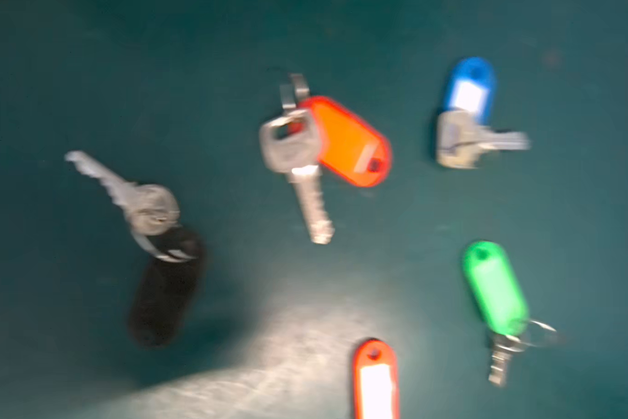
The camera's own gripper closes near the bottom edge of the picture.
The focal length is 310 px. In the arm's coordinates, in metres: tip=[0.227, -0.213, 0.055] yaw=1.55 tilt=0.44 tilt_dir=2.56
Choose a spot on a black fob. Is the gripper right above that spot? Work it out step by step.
Black fob: pixel (166, 284)
Where the gripper would land: (245, 353)
Offset right in the image ≈ -0.033 m
Offset up in the image ≈ 0.031 m
Image right, in the arm's axes = (cos(yaw), sin(yaw)) = (cos(1.55), sin(1.55)) = (0.021, 1.000)
Image up, in the arm's axes = (-sin(yaw), cos(yaw)) = (-1.000, 0.021)
Move = offset right * image right + offset up * image up = -0.033 * (0.021, 1.000) + 0.031 * (-1.000, 0.021) = (-0.032, -0.032) m
Goal = tip + move = (0.227, -0.213) + (-0.032, -0.032) = (0.195, -0.245) m
Length of the move = sqrt((-0.032)^2 + (-0.032)^2) = 0.045 m
Lined up (within 0.02 m)? 0.045 >= 0.02, so no
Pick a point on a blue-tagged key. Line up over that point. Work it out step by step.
Blue-tagged key: pixel (468, 93)
Where the gripper would land: (245, 353)
Offset right in the image ≈ 0.104 m
Offset up in the image ≈ 0.109 m
Image right, in the arm's axes = (cos(yaw), sin(yaw)) = (cos(1.55), sin(1.55)) = (0.021, 1.000)
Image up, in the arm's axes = (-sin(yaw), cos(yaw)) = (-1.000, 0.021)
Move = offset right * image right + offset up * image up = 0.104 * (0.021, 1.000) + 0.109 * (-1.000, 0.021) = (-0.107, 0.106) m
Goal = tip + move = (0.227, -0.213) + (-0.107, 0.106) = (0.120, -0.107) m
Length of the move = sqrt((-0.107)^2 + 0.106^2) = 0.151 m
Lined up to begin with (within 0.02 m)? 0.151 >= 0.02, so no
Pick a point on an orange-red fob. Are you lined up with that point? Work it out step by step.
Orange-red fob: pixel (348, 142)
Where the gripper would land: (245, 353)
Offset right in the image ≈ 0.044 m
Offset up in the image ≈ 0.086 m
Image right, in the arm's axes = (cos(yaw), sin(yaw)) = (cos(1.55), sin(1.55)) = (0.021, 1.000)
Image up, in the arm's axes = (-sin(yaw), cos(yaw)) = (-1.000, 0.021)
Move = offset right * image right + offset up * image up = 0.044 * (0.021, 1.000) + 0.086 * (-1.000, 0.021) = (-0.085, 0.046) m
Goal = tip + move = (0.227, -0.213) + (-0.085, 0.046) = (0.142, -0.167) m
Length of the move = sqrt((-0.085)^2 + 0.046^2) = 0.097 m
Lined up (within 0.02 m)? 0.097 >= 0.02, so no
